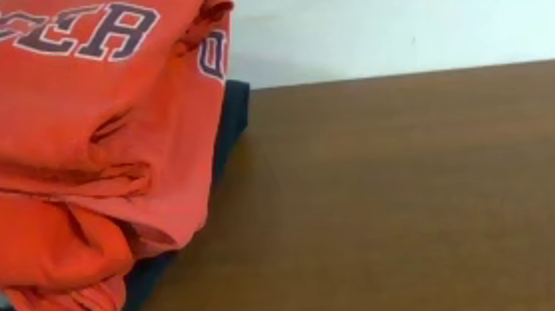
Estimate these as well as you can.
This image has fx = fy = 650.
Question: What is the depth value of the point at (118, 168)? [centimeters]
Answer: 34.0 centimetres

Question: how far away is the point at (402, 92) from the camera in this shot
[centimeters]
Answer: 59.1 centimetres

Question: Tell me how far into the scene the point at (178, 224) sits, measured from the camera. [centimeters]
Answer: 33.6 centimetres

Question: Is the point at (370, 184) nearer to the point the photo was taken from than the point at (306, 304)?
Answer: no

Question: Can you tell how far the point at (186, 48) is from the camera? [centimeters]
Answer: 44.6 centimetres

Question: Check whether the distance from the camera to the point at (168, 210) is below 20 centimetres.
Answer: no

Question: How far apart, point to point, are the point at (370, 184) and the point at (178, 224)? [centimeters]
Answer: 17.5 centimetres

